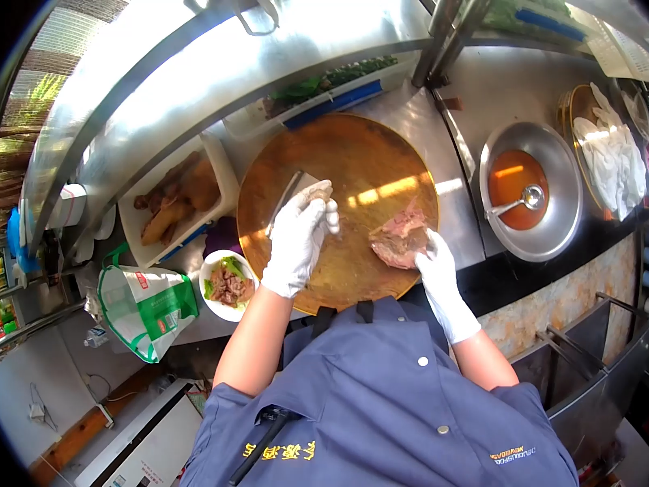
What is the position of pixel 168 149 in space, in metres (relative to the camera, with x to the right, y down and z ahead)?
(-0.323, -0.194, 0.416)

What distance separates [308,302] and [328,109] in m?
0.442

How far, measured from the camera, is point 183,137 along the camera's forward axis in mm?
413

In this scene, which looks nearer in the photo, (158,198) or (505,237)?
(505,237)

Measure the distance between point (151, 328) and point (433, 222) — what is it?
0.776 meters

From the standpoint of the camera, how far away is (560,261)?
44.72 inches

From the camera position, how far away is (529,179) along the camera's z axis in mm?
532

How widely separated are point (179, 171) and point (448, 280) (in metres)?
0.733

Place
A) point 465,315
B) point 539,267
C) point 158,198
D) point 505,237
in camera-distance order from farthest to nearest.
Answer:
1. point 539,267
2. point 158,198
3. point 505,237
4. point 465,315

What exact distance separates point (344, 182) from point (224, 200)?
273mm

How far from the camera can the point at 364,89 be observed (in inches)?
18.32

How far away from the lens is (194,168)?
2.074ft

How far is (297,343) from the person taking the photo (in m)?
0.552

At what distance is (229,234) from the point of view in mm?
644

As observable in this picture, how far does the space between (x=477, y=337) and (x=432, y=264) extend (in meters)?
0.162

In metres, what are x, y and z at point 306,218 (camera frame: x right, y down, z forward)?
(-0.025, -0.034, 0.339)

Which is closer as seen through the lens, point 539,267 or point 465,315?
point 465,315

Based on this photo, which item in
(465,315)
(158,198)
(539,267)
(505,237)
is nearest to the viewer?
(465,315)

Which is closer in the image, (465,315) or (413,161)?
(465,315)

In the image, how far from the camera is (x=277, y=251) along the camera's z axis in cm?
35.2

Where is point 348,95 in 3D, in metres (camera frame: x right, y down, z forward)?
(0.045, -0.320, 0.472)

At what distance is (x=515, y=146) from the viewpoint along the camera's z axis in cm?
47.8

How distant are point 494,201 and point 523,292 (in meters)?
1.230
